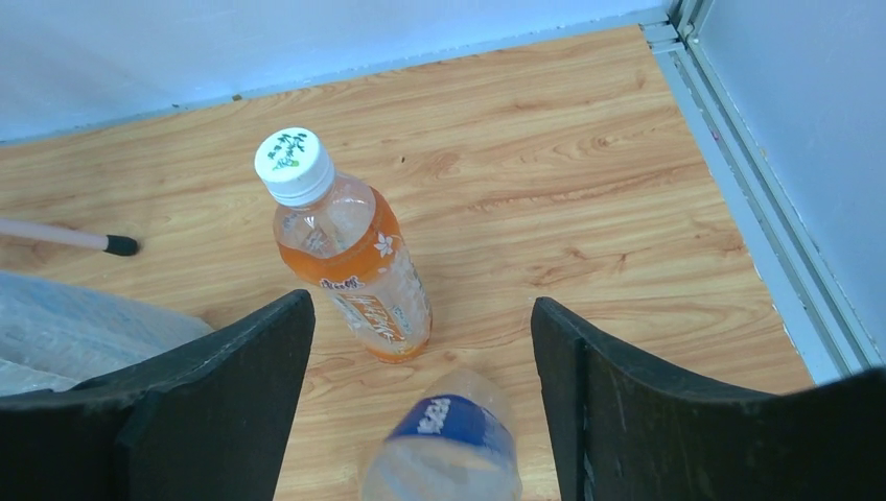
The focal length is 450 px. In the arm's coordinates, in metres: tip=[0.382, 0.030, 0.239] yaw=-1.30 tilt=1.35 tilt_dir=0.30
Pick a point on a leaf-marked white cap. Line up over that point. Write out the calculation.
Leaf-marked white cap: pixel (295, 164)
Where the gripper would land: (468, 401)
Gap right in the picture ≈ -0.054 m
Gap up in the picture ≈ 0.063 m
Picture right, in the arm's axes = (cos(yaw), sin(yaw)) = (cos(-1.30), sin(-1.30)) = (0.267, -0.964)
Picture up, in the arm's axes = (-sin(yaw), cos(yaw)) = (0.964, 0.267)
Move = gap right * picture right + gap up * picture up = -0.054 * (0.267, -0.964) + 0.063 * (0.964, 0.267) = (0.046, 0.069) m
Goal = tip + move = (0.382, 0.030) + (0.046, 0.069) = (0.428, 0.099) m
Length of the move = sqrt(0.046^2 + 0.069^2) = 0.083 m
Lined up before moving (within 0.02 m)? 0.083 >= 0.02, so no
